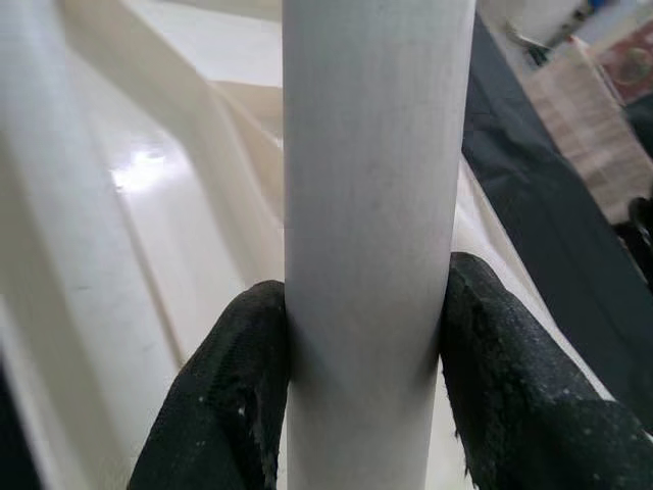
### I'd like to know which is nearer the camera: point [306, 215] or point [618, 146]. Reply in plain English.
Looking at point [306, 215] and point [618, 146], what sits nearer the lens is point [306, 215].

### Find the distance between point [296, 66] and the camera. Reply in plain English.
From the lens, point [296, 66] is about 7.3 centimetres away.

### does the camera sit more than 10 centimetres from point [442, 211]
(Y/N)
N

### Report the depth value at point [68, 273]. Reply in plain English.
Along the camera's viewing axis, point [68, 273] is 14.1 centimetres out.

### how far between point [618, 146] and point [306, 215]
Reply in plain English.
Between point [618, 146] and point [306, 215], the distance is 136.6 centimetres.

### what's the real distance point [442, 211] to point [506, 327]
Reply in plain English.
The distance from point [442, 211] to point [506, 327] is 2.2 centimetres.

